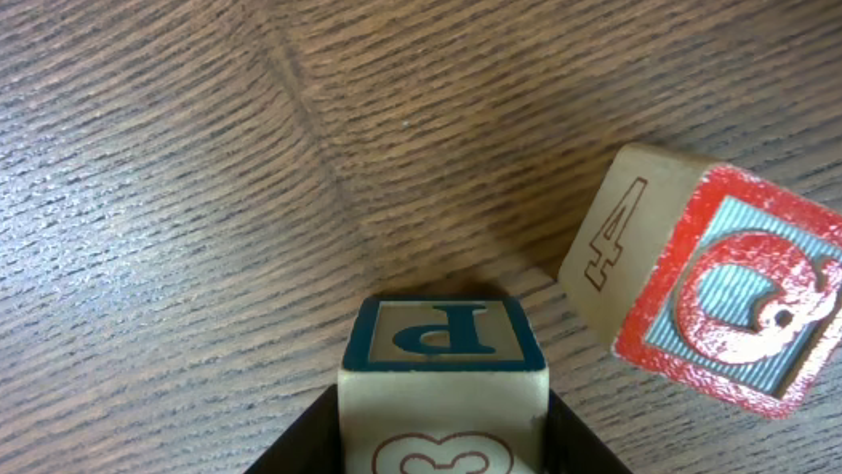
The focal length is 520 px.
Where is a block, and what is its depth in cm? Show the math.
Pixel: (719, 277)
Edge pixels: (674, 378), (764, 181)
Apparent size = √((764 - 674)² + (378 - 181)²) = 217 px
Actual size ≈ 2.9 cm
Distance = focal length × actual size / apparent size = 520 × 2.9 / 217 = 6.9 cm
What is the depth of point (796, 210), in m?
0.066
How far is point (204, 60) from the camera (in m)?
0.089
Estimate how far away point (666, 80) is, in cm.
9.2
